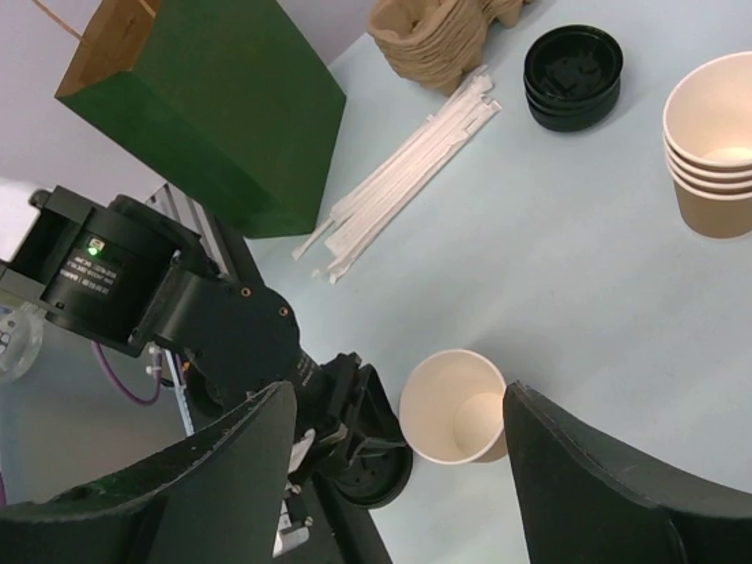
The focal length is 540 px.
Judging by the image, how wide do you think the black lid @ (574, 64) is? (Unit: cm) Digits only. 8.9
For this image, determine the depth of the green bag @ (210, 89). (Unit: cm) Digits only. 50.3
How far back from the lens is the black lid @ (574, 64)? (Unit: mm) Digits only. 523
